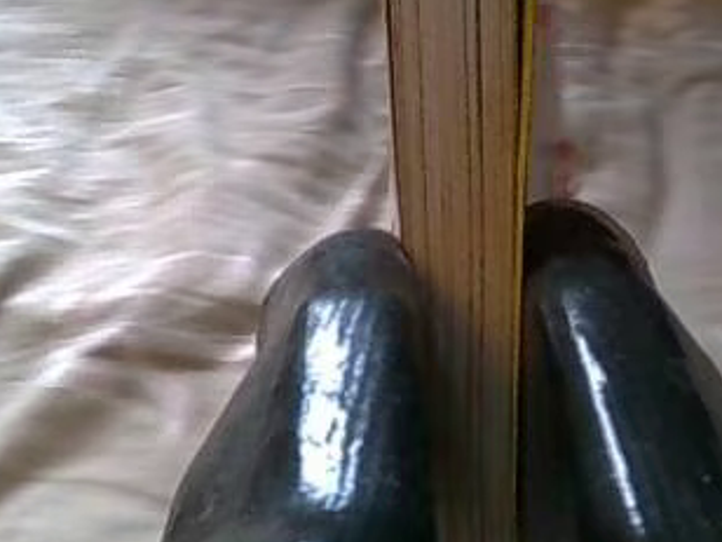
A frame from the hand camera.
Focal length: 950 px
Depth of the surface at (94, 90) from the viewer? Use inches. 19.9 in
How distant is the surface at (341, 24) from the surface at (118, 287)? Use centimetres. 21.7 cm
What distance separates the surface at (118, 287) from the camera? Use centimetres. 40.0 cm
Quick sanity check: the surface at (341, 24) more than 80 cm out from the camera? nope
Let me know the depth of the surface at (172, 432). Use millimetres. 350 mm
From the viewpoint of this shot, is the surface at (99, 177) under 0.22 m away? nope
